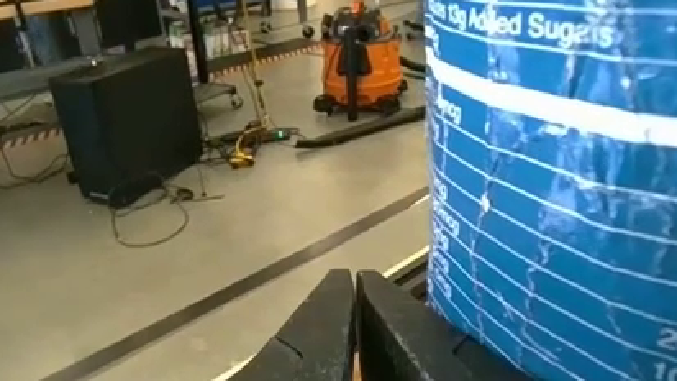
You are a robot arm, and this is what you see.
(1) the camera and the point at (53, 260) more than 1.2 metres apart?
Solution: Yes
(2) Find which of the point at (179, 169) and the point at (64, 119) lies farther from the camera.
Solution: point at (179, 169)
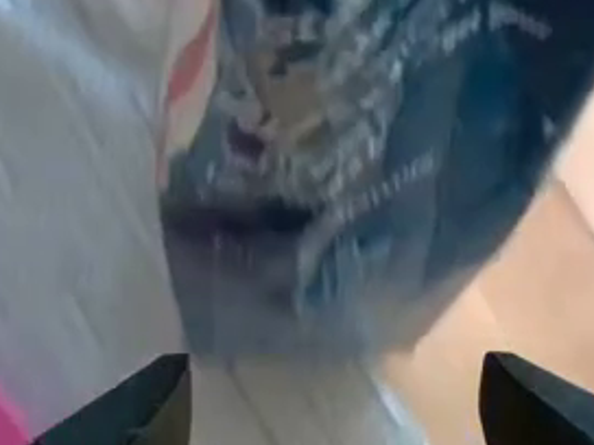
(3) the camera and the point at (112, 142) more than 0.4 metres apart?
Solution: No
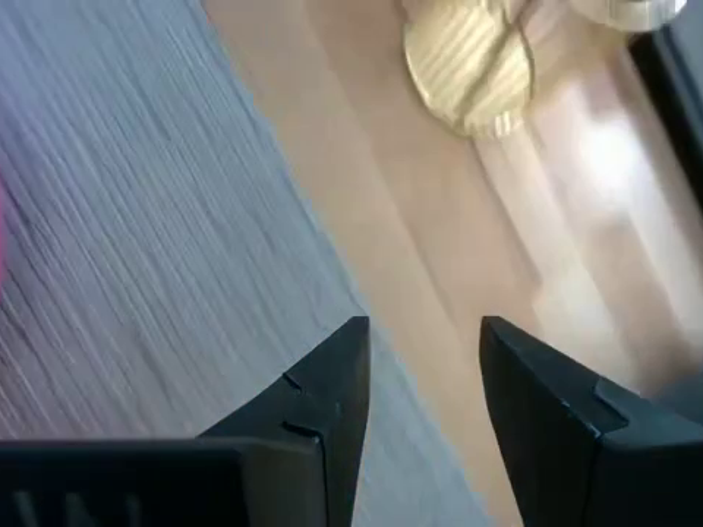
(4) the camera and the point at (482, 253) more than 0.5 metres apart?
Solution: No
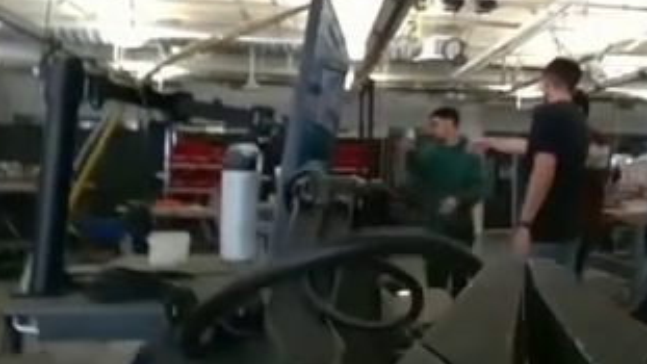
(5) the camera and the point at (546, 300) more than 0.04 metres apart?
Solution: Yes
